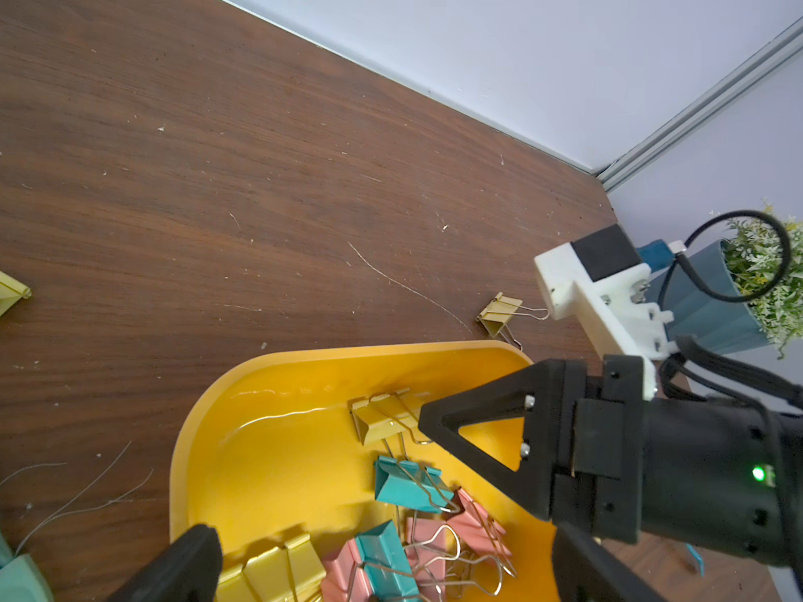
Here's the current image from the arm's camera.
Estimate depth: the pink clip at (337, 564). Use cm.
19.0 cm
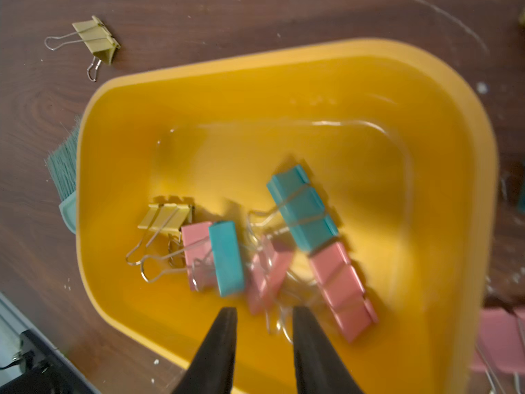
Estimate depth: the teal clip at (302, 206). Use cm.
16.0 cm
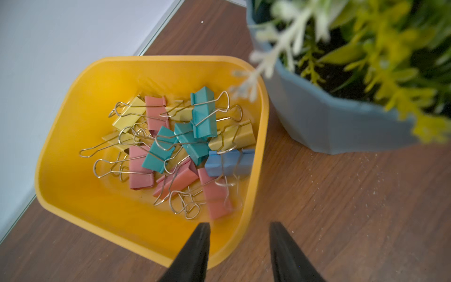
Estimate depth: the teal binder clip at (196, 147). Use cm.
17.1 cm
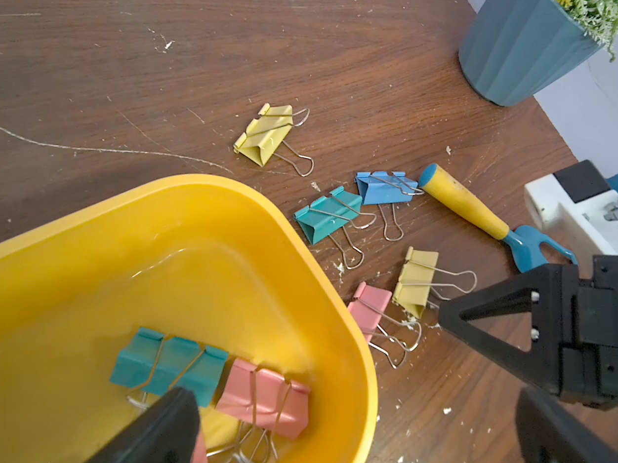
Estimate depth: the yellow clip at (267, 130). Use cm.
26.0 cm
